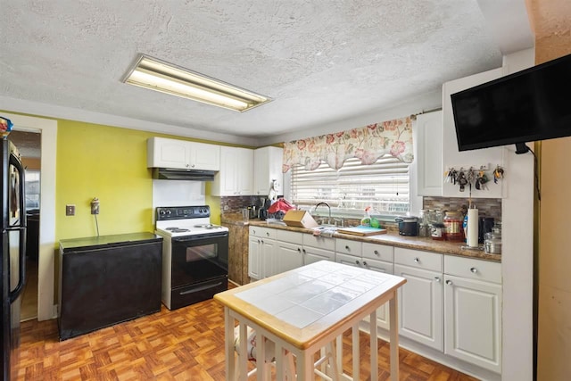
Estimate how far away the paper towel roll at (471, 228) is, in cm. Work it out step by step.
Edge pixels: (472, 208), (472, 247)
True span ≈ 29.1 cm
Span in the image = 247 − 208 = 39 px
Focal length ≈ 270 px
Depth = focal length × true span / span in the image = 270 × 29.1 / 39 = 201.5 cm
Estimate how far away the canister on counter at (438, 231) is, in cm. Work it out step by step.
Edge pixels: (437, 222), (437, 240)
True span ≈ 15.2 cm
Span in the image = 240 − 222 = 18 px
Depth = focal length × true span / span in the image = 270 × 15.2 / 18 = 228.0 cm
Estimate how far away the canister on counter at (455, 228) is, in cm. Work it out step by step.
Edge pixels: (452, 211), (454, 241)
True span ≈ 25.5 cm
Span in the image = √((454 − 452)² + (241 − 211)²) = 30 px
Depth = focal length × true span / span in the image = 270 × 25.5 / 30 = 229.5 cm
